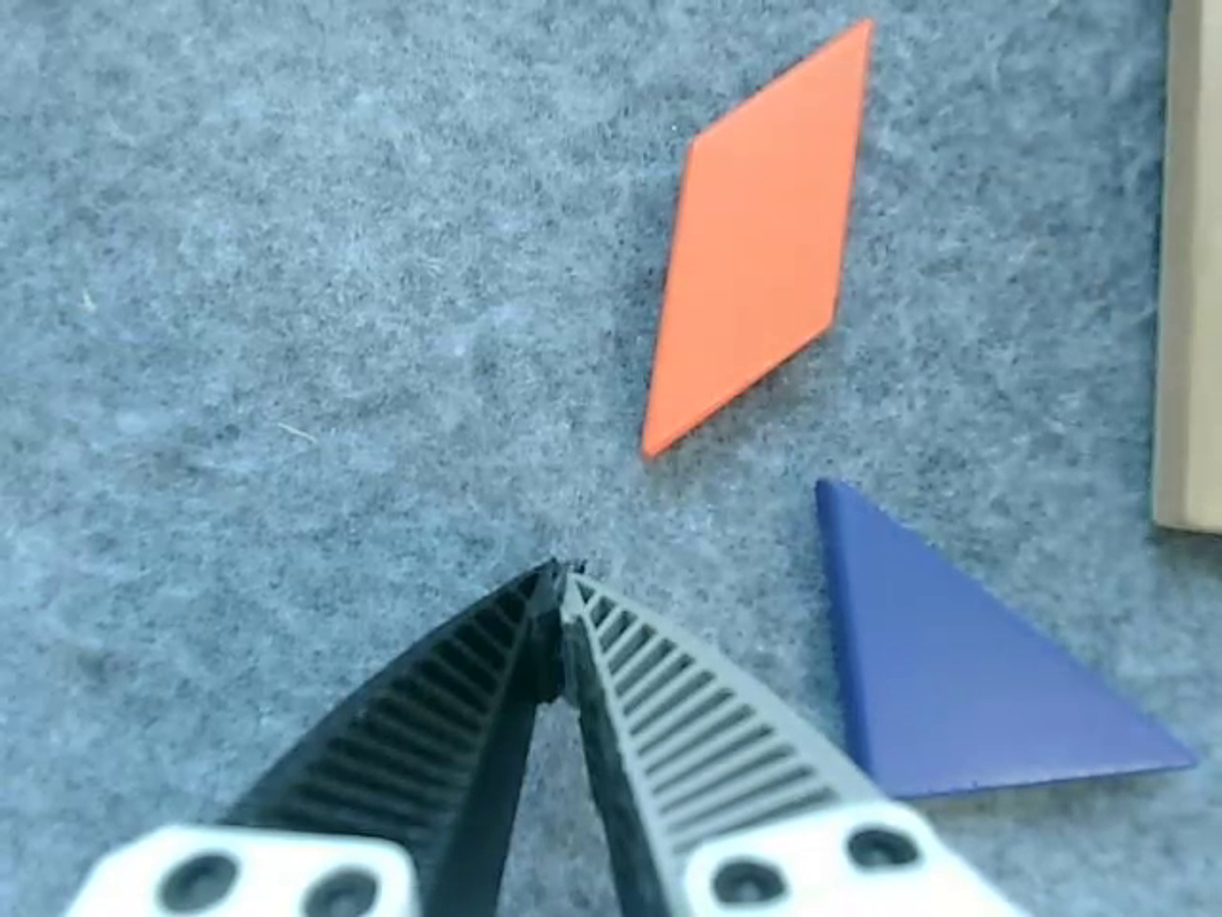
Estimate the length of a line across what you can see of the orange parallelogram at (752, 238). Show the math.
True span ≈ 2.4 cm
Edge pixels: (677, 227), (841, 252)
Apparent span = √((841 − 677)² + (252 − 227)²) = 166 px
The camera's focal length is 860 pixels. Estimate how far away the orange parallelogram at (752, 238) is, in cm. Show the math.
Depth = focal length × true span / apparent span = 860 × 2.4 / 166 = 12.4 cm
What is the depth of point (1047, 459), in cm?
13.2
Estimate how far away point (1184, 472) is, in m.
0.123
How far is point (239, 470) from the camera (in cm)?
13.4
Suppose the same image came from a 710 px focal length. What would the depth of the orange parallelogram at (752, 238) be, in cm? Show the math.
Depth = focal length × true span / apparent span = 710 × 2.4 / 166 = 10.3 cm
